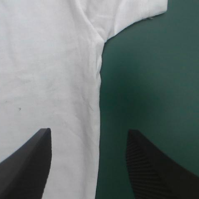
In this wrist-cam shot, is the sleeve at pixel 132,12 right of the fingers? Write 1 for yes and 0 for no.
1
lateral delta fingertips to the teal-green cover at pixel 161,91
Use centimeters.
About 6.8 centimeters to the right, I think.
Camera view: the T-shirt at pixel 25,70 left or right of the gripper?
Pretty sure it's left.
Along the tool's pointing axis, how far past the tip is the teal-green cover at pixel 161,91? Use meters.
Around 0.075 meters to go.
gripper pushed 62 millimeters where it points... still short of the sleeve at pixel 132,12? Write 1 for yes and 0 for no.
1
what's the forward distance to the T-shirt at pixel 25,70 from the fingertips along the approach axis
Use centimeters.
The T-shirt at pixel 25,70: 9.6 centimeters.
